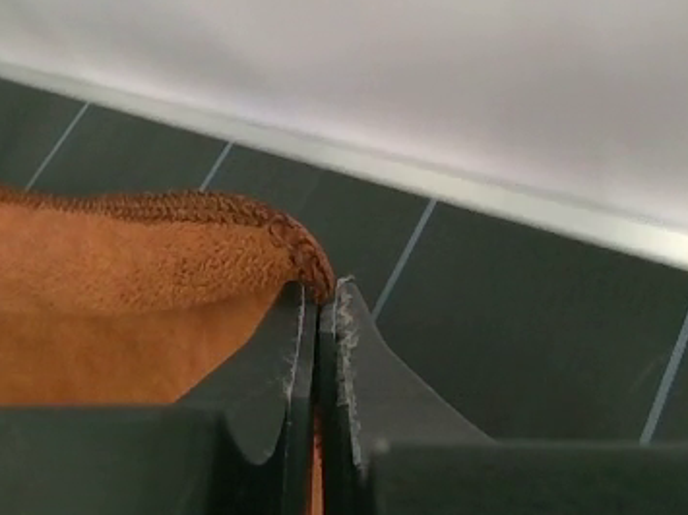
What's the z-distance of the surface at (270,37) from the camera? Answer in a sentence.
Looking through the camera, the surface at (270,37) is about 29.7 centimeters away.
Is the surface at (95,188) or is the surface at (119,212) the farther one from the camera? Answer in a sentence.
Comparing the surface at (119,212) and the surface at (95,188), the more distant object is the surface at (95,188).
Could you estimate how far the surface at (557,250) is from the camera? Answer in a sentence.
The surface at (557,250) is at a depth of 28.0 centimeters.
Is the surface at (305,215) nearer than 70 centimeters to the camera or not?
yes
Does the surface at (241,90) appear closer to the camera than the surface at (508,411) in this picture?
no
